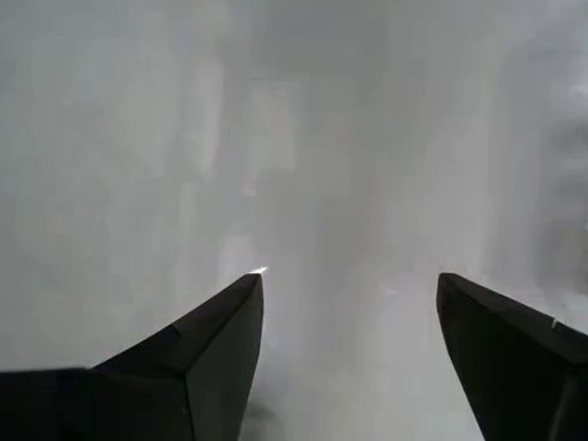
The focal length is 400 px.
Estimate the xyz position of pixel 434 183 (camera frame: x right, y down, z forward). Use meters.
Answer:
(0.123, -0.033, 0.341)

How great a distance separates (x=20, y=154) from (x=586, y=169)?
1.592ft

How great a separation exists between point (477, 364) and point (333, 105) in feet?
0.925

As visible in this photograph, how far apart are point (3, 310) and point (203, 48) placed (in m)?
0.270

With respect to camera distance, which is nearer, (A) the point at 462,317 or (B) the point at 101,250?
(A) the point at 462,317

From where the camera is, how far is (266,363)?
1.139ft

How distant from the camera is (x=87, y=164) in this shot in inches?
13.00

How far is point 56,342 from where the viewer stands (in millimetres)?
340

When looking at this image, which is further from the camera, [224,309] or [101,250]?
[101,250]

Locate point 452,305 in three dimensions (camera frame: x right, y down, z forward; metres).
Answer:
(0.038, 0.021, 0.093)

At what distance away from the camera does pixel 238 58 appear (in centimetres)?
32.8

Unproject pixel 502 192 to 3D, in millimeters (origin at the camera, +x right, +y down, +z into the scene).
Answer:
(187, -25, 343)

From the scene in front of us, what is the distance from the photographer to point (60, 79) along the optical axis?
0.325m

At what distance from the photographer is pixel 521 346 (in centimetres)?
6.7

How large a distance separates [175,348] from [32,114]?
1.108 ft

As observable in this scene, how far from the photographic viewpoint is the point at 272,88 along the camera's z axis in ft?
1.086

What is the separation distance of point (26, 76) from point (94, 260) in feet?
0.506

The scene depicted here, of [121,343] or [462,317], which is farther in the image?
[121,343]

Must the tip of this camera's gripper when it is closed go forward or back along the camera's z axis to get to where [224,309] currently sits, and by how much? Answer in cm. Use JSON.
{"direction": "back", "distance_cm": 2.6}

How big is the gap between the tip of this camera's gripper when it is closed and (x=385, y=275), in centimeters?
24.7

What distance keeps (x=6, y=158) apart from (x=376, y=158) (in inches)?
11.81

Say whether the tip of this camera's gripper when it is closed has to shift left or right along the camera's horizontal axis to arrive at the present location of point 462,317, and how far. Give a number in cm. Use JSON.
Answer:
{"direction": "right", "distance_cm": 2.1}

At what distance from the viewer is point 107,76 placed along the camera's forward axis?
1.069ft

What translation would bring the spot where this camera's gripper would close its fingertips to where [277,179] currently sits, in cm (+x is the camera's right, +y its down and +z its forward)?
(-3.1, -5.4, 22.8)

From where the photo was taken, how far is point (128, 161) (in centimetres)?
33.1
